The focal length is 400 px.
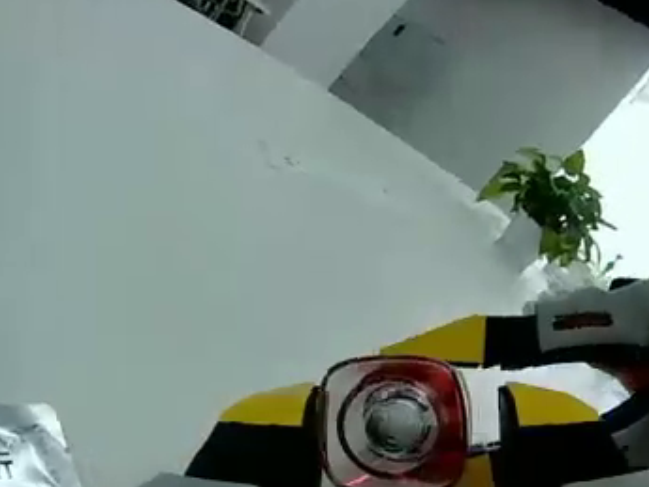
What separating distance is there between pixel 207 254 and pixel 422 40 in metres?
3.390

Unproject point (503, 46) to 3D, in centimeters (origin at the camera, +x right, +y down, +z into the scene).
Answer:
(131.5, -150.5, 252.3)

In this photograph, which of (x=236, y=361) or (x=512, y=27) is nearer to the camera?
(x=236, y=361)

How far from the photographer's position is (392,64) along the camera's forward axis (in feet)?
10.489

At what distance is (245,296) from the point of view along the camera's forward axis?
0.880 feet

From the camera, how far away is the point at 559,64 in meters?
2.199

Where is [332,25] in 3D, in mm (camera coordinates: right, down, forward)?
(-2, -1489, 2446)

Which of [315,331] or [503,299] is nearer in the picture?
[315,331]

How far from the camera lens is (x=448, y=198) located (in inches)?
44.03

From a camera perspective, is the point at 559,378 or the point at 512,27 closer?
the point at 559,378

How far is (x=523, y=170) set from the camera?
104.7cm

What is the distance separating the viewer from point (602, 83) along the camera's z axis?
1.969m

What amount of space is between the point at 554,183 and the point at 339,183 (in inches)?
28.00

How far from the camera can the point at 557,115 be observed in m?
2.176

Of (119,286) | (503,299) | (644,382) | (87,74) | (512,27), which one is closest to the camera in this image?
(644,382)

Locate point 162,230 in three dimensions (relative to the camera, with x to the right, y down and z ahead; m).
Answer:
(-0.112, -0.007, 0.258)

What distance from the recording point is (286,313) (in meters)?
0.284

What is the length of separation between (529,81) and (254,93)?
247.3cm

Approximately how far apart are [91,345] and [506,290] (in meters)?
0.759

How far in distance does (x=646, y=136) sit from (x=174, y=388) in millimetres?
2670

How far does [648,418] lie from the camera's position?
4.36 inches

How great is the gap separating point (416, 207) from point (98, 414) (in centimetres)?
70.2

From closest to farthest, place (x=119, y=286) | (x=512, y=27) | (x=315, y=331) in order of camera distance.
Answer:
(x=119, y=286), (x=315, y=331), (x=512, y=27)
